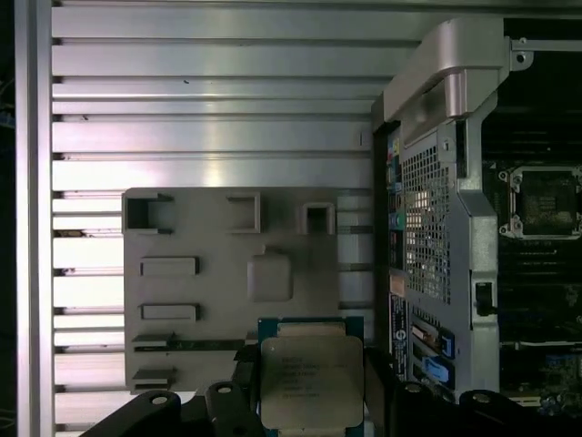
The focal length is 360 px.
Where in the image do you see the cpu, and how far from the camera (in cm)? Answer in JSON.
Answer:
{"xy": [311, 383], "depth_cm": 14.3}

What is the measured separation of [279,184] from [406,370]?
228mm

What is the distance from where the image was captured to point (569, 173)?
0.37 metres

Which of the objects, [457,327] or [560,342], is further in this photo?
[560,342]

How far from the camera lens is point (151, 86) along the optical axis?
370 mm

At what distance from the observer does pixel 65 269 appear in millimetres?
370

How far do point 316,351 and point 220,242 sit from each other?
23.8 cm

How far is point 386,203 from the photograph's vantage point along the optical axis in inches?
14.20

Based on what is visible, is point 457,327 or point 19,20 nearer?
point 457,327

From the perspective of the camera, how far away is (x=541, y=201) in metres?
0.36

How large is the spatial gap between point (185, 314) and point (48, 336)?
14.8 centimetres

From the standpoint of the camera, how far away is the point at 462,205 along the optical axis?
219mm

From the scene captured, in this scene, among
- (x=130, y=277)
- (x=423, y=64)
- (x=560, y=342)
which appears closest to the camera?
(x=423, y=64)

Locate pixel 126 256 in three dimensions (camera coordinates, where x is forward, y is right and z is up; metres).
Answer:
(0.361, -0.166, -0.034)

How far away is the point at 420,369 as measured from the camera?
0.34m

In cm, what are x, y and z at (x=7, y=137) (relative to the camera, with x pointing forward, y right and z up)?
(113.6, -90.5, 27.4)

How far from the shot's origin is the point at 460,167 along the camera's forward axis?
22.7 cm

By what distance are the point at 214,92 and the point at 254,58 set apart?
5.5 centimetres
